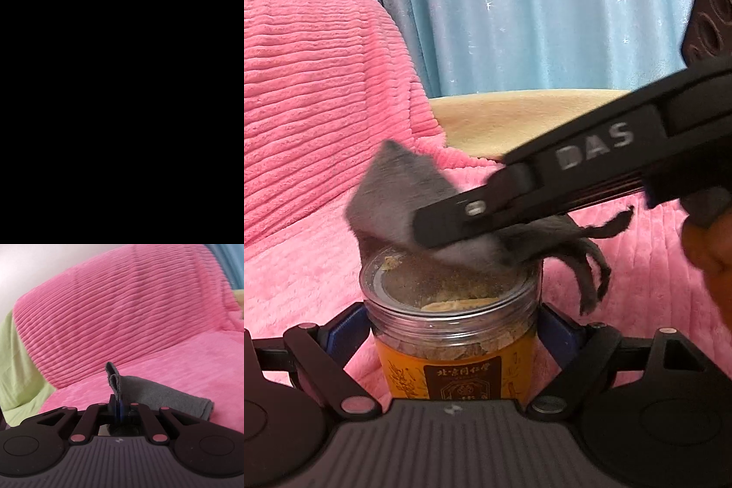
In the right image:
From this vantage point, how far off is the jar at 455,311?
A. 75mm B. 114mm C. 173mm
B
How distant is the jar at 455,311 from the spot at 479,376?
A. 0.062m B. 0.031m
B
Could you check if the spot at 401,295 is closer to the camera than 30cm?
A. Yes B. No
A
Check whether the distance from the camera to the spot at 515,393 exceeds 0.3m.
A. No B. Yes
A
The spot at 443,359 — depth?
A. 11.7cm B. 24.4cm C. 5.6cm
A
